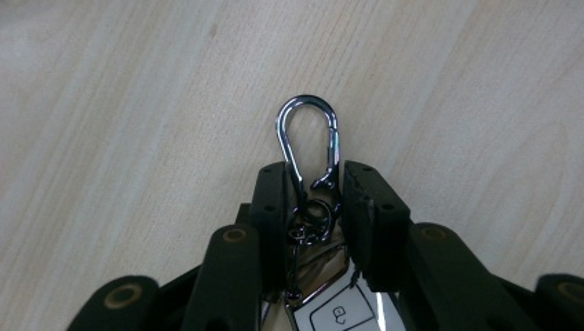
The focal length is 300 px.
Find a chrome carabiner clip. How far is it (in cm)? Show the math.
Position in the image: (307, 146)
Endpoints: (304, 95), (314, 223)
Size in pixels = sqrt((314 - 304)**2 + (223 - 95)**2) = 128 px
Real size ~ 4.5 cm
Distance = focal length * real size / size in pixels = 300 * 4.5 / 128 = 10.5 cm
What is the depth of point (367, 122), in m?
0.11
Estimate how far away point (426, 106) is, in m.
0.11
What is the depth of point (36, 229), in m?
0.12
